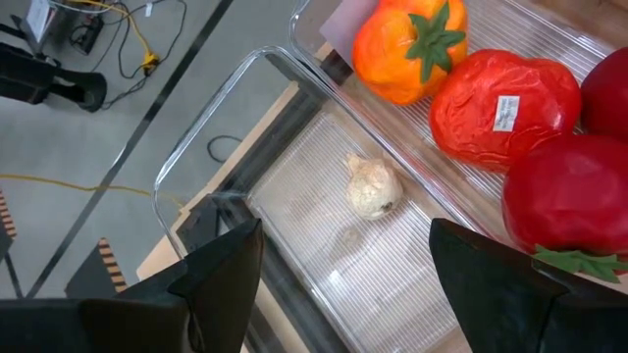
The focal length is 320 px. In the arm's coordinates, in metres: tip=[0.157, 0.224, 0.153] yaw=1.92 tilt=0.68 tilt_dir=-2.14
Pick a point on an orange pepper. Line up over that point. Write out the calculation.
Orange pepper: pixel (407, 49)
Spot straight below the gripper: (420, 235)
Offset right in the picture ≈ 0.011 m (measured in the arm's xy plane; from this camera angle, the point appears left of the landing spot)
Offset up in the picture ≈ 0.117 m
Picture right, in the arm's axes = (cos(yaw), sin(yaw)) = (cos(1.92), sin(1.92)) = (-0.342, 0.940)
Picture up, in the arm's axes = (-sin(yaw), cos(yaw)) = (-0.940, -0.342)
Move = offset right × picture right + offset up × picture up = 0.011 × (-0.342, 0.940) + 0.117 × (-0.940, -0.342) = (-0.114, -0.030) m
Goal = tip + move = (0.157, 0.224) + (-0.114, -0.030) = (0.043, 0.194) m
Length of the move = √((-0.114)² + (-0.030)²) = 0.118 m
Already lined up (within 0.02 m)? 0.118 ≥ 0.02, so no
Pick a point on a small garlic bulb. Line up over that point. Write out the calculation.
Small garlic bulb: pixel (373, 186)
Spot straight below the gripper: (420, 235)
Offset right in the picture ≈ -0.025 m
Offset up in the picture ≈ 0.036 m
Picture right, in the arm's axes = (cos(yaw), sin(yaw)) = (cos(1.92), sin(1.92)) = (-0.342, 0.940)
Picture up, in the arm's axes = (-sin(yaw), cos(yaw)) = (-0.940, -0.342)
Move = offset right × picture right + offset up × picture up = -0.025 × (-0.342, 0.940) + 0.036 × (-0.940, -0.342) = (-0.025, -0.036) m
Goal = tip + move = (0.157, 0.224) + (-0.025, -0.036) = (0.132, 0.188) m
Length of the move = √((-0.025)² + (-0.036)²) = 0.044 m
Already lined up (within 0.02 m)? 0.044 ≥ 0.02, so no
